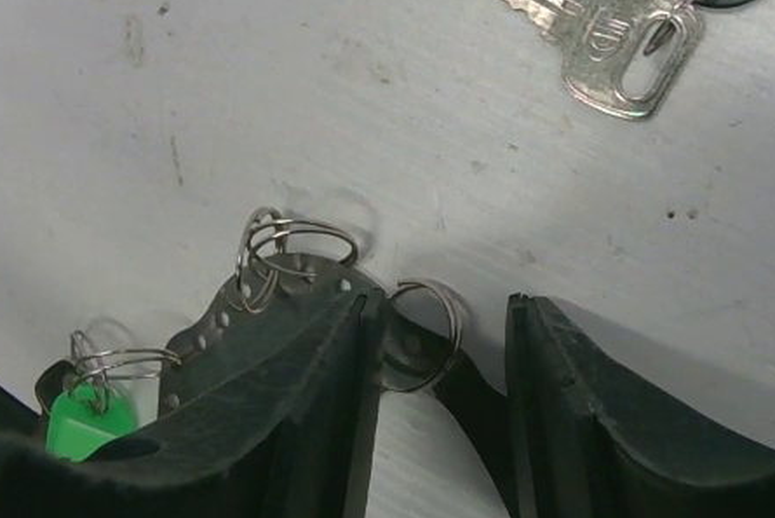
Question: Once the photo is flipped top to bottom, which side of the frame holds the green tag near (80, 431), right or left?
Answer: Left.

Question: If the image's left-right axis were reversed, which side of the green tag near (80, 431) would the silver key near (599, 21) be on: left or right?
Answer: Left.

